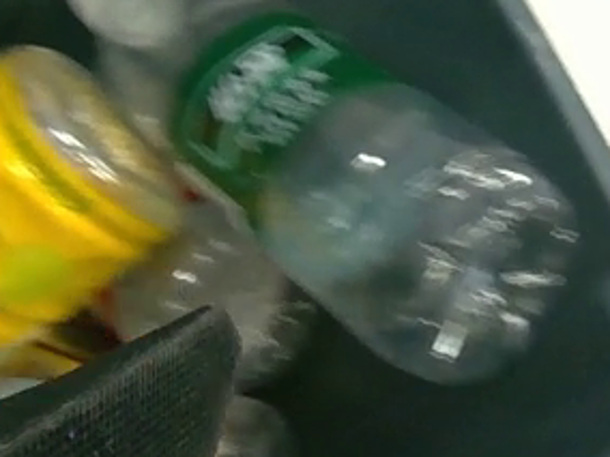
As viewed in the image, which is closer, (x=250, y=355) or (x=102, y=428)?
(x=102, y=428)

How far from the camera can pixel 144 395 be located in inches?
4.89

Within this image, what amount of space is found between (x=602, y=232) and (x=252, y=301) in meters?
0.124

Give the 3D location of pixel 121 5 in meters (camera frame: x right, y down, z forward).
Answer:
(-0.052, -0.066, 0.295)

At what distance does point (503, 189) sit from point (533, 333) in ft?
0.184

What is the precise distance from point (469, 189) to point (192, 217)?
0.351 ft

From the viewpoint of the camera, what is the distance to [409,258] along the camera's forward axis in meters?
0.229

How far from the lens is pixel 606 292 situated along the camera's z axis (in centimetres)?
24.3

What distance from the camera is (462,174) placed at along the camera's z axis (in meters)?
0.228

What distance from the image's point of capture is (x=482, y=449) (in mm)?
274

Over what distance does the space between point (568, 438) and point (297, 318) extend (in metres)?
0.116

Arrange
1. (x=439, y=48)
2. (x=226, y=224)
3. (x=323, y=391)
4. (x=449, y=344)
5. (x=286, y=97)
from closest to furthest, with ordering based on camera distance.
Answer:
(x=449, y=344), (x=286, y=97), (x=439, y=48), (x=226, y=224), (x=323, y=391)

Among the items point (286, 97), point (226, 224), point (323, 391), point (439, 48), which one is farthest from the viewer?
point (323, 391)

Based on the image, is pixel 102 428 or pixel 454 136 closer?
pixel 102 428

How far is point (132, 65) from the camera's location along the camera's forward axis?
289 mm

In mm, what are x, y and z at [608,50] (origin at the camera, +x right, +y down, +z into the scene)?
(143, -85, 422)

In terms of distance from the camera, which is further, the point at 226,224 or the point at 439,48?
the point at 226,224

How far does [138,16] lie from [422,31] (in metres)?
0.082

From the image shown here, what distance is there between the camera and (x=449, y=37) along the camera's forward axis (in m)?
0.274

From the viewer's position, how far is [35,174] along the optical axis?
0.908 ft

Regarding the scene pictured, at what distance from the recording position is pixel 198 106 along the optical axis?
26.9 cm

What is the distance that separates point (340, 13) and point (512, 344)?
0.127 meters

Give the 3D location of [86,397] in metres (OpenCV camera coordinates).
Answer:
(-0.023, 0.019, 0.111)
